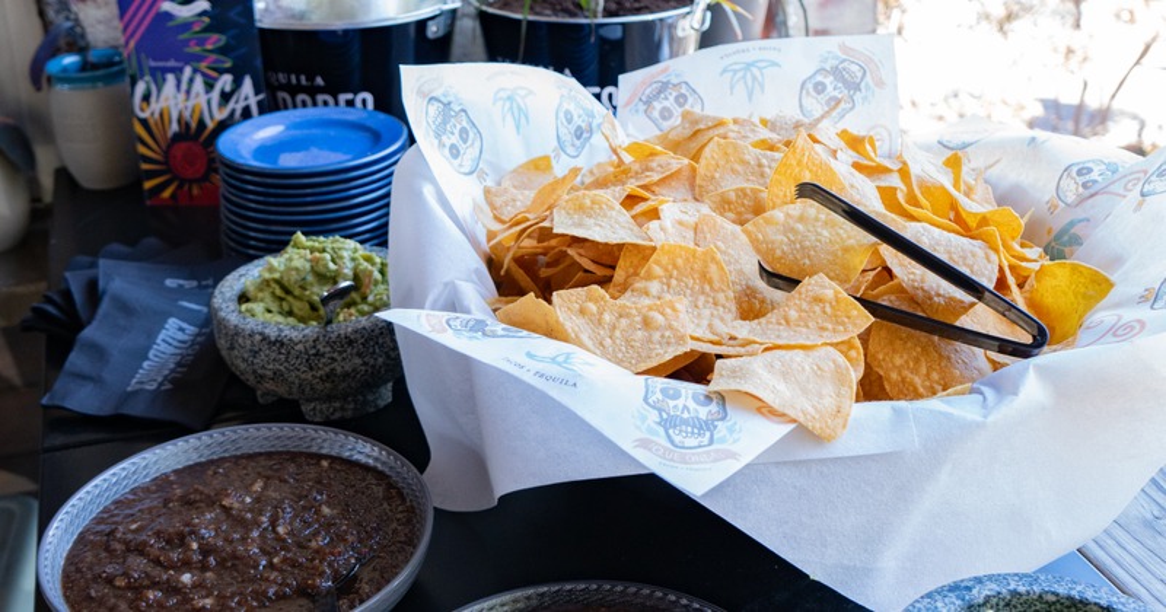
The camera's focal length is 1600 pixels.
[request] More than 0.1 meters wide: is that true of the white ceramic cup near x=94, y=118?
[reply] no
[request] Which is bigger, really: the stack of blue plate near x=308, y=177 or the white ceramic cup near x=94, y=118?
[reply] stack of blue plate
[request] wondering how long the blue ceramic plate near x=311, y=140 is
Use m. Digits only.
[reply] 0.17
